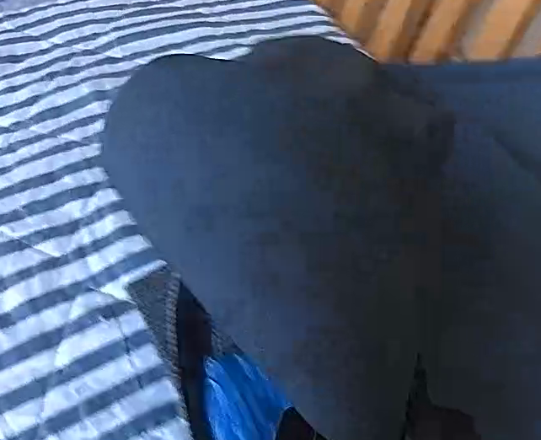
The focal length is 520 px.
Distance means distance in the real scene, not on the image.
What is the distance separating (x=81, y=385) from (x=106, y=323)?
0.045m

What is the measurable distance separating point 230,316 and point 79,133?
0.355 meters

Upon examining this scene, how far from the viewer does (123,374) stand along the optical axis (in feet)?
0.986

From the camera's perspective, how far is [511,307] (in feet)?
0.550

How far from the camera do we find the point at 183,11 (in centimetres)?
56.2

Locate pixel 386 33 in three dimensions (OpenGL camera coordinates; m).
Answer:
(0.122, 0.207, -0.538)

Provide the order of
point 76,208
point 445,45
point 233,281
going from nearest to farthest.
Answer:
point 233,281, point 76,208, point 445,45

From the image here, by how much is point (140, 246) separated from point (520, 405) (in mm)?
271

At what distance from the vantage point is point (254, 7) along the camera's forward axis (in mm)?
594

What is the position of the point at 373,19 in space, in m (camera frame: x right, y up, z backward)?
(0.111, 0.230, -0.557)

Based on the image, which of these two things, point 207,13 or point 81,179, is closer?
point 81,179

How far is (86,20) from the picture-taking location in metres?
0.523

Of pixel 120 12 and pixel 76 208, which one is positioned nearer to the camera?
pixel 76 208

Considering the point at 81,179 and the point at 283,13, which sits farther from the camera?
the point at 283,13

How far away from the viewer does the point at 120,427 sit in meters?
0.279

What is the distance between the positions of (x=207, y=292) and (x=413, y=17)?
48.0 cm

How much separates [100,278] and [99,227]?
0.141 feet

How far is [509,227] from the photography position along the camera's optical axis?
176mm

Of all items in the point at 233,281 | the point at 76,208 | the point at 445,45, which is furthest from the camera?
the point at 445,45

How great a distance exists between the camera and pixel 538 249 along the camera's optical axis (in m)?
0.177

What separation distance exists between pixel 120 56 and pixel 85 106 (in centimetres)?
8.4

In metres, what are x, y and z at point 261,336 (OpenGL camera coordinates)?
(-0.002, -0.024, -0.106)

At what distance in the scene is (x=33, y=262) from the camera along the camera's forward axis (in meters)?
0.334
